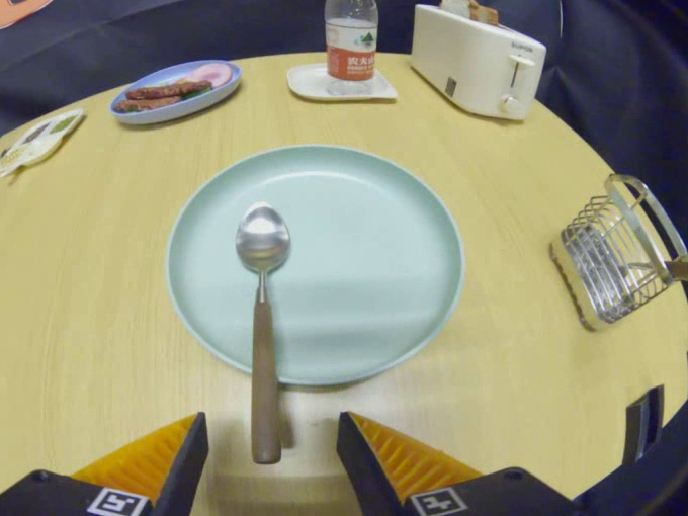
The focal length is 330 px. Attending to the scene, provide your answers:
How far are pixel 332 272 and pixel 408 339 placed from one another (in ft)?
0.249

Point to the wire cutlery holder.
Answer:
(615, 258)

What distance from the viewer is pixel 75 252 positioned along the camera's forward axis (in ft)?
0.745

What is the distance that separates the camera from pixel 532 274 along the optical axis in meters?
0.254

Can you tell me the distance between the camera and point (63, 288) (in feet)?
0.669

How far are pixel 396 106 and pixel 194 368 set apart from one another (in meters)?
0.421

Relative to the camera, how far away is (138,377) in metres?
0.174

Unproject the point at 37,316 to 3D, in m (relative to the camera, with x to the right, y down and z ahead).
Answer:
(-0.261, 0.054, 0.184)

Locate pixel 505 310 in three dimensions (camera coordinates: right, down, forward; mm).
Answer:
(129, 43, 231)

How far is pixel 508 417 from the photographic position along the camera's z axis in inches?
7.12

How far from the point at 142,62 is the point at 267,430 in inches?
31.72

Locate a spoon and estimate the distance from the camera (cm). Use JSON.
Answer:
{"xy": [263, 314], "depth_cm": 18.6}

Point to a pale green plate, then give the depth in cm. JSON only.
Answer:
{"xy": [367, 243], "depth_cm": 25.0}

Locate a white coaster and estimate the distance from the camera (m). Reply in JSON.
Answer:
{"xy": [310, 83], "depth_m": 0.412}

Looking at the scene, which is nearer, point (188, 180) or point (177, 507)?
point (177, 507)

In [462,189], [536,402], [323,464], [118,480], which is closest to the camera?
[118,480]

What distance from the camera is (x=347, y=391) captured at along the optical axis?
0.187 metres

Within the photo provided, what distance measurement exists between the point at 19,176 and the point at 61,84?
0.386 meters

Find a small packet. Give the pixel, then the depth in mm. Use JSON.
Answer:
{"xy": [38, 142], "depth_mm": 318}

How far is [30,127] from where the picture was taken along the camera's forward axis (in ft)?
1.269

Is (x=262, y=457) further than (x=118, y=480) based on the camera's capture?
Yes

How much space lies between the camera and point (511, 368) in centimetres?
20.3

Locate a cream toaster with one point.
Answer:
(477, 61)
